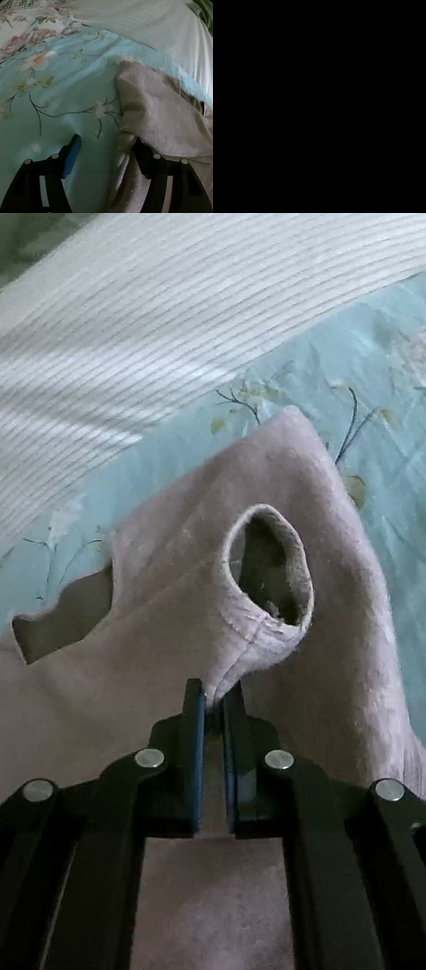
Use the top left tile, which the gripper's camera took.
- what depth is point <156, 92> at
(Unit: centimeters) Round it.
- ~17 centimeters.
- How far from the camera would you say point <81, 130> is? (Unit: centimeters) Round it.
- ~12 centimeters.
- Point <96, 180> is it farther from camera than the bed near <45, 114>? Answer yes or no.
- No.
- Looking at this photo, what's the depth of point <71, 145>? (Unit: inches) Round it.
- ~4 inches.
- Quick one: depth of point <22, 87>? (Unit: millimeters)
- ~131 millimeters.
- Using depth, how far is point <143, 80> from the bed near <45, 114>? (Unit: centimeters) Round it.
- ~17 centimeters.
